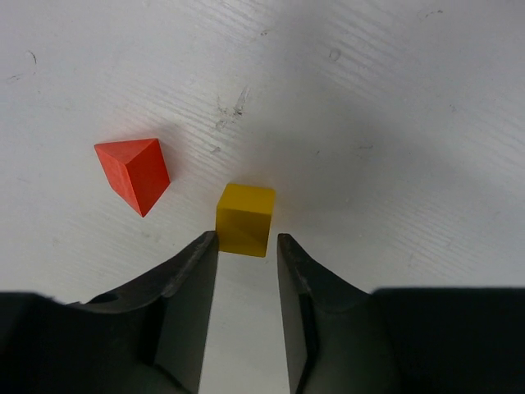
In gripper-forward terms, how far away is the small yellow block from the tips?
0.007 m.
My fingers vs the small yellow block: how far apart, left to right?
Left by 0.001 m.
